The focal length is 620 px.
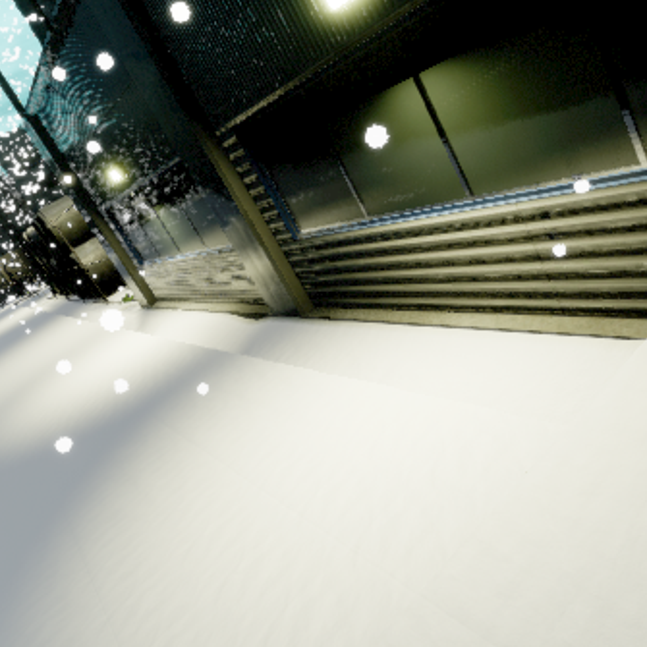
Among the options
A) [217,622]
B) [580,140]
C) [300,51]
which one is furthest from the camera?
[300,51]

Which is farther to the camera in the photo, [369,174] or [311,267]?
[311,267]

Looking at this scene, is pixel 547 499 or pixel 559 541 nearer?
pixel 559 541

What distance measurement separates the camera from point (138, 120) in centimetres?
922

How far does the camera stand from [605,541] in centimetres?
266

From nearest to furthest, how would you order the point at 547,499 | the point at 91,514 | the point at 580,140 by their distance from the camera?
the point at 547,499, the point at 580,140, the point at 91,514

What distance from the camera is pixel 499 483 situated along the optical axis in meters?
3.31

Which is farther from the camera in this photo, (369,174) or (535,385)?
(369,174)

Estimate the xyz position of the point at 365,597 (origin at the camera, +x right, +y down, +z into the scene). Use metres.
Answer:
(0.21, 1.34, 3.10)

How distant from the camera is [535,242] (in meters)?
4.51

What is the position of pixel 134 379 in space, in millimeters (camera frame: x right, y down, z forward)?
(-2791, 799, 9229)

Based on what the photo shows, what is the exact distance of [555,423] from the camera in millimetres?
3500

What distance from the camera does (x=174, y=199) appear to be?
1042 cm

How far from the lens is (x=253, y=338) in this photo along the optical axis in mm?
8645

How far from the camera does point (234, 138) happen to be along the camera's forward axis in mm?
7159

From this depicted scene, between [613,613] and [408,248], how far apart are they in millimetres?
3880

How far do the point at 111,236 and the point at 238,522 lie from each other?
11705 millimetres

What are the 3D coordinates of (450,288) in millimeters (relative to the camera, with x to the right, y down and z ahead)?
(1177, -336, 5662)

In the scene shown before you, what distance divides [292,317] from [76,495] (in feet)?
11.4

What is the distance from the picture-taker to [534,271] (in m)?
4.71

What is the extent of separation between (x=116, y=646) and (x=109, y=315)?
89.2 inches

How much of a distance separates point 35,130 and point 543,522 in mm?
14117

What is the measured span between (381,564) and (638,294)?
2460mm
